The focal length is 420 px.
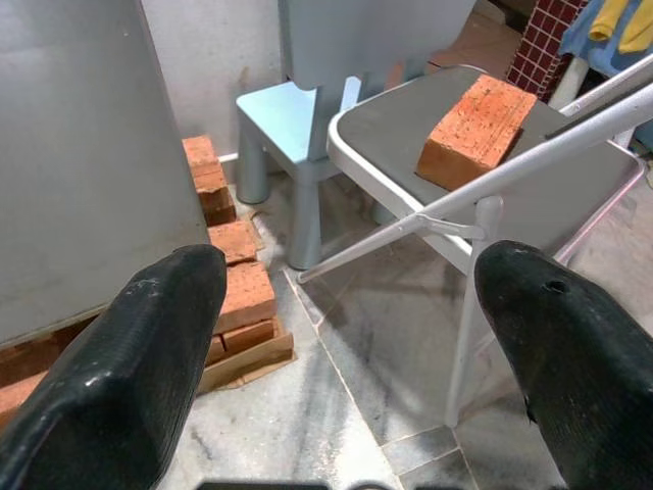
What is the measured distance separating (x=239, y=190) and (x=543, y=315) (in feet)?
3.52

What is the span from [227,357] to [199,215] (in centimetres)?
30.5

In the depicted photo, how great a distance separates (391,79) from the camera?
2.489ft

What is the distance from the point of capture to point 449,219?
0.51 metres

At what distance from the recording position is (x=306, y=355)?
857 mm

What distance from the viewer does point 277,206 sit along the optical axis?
1.10 m

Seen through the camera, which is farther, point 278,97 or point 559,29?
point 559,29

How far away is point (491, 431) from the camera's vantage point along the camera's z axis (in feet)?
2.55

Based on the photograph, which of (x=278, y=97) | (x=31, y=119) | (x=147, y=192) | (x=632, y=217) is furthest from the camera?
(x=632, y=217)

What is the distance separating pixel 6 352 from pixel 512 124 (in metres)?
0.88

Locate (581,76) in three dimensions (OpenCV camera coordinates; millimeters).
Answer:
(808, -541, 1319)

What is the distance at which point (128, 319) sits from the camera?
64 mm

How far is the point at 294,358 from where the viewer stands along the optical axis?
0.85 meters

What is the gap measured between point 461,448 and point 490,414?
89 millimetres

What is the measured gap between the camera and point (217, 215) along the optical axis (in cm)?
92.2

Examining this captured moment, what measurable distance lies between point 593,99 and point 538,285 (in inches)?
31.02

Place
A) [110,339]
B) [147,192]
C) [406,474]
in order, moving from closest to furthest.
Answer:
[110,339]
[147,192]
[406,474]

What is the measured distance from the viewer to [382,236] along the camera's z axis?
60.8cm

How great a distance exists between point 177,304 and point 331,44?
23.56 inches

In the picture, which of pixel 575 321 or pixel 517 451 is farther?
pixel 517 451

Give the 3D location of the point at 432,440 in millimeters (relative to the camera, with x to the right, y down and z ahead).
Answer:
(191, 366, 766)

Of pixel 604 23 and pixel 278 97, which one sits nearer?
pixel 278 97

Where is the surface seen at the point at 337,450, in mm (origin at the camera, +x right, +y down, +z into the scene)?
(14, 376, 749)
